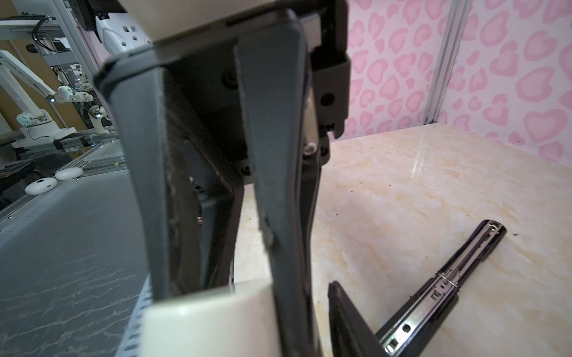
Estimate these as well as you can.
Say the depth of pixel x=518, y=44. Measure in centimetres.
Roughly 49.6 cm from the viewpoint.
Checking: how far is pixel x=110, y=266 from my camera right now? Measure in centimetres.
Close to 32.8 cm.
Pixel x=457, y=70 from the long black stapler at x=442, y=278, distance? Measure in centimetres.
That's roughly 70.9 cm.
